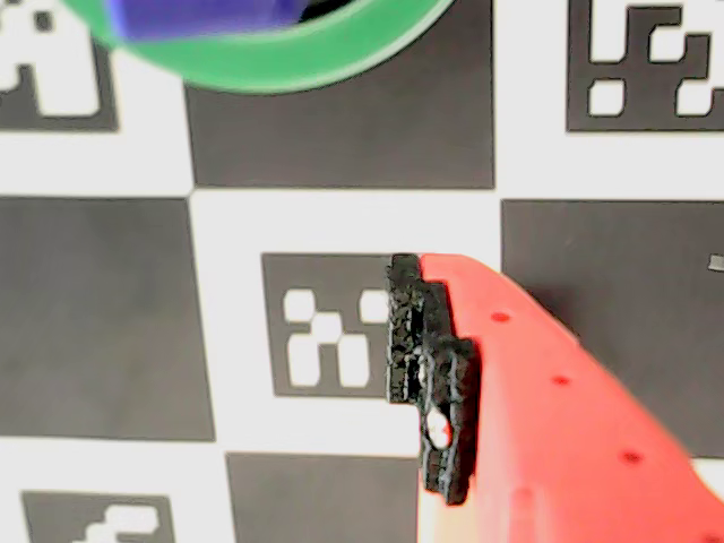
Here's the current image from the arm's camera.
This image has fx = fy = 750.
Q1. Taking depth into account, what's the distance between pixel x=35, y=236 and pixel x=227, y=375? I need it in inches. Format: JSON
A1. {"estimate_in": 2.3}

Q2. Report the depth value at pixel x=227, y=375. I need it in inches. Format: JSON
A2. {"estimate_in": 7.4}

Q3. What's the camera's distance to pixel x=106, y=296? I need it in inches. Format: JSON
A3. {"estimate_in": 7.2}

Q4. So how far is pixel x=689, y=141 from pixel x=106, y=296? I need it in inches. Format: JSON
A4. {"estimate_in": 5.6}

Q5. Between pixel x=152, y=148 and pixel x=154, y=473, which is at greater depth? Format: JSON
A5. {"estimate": "pixel x=154, y=473"}

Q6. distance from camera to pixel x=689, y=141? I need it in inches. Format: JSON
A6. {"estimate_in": 6.1}

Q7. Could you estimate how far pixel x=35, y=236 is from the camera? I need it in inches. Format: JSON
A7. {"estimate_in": 7.0}

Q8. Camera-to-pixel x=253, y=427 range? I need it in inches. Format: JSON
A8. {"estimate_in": 7.6}

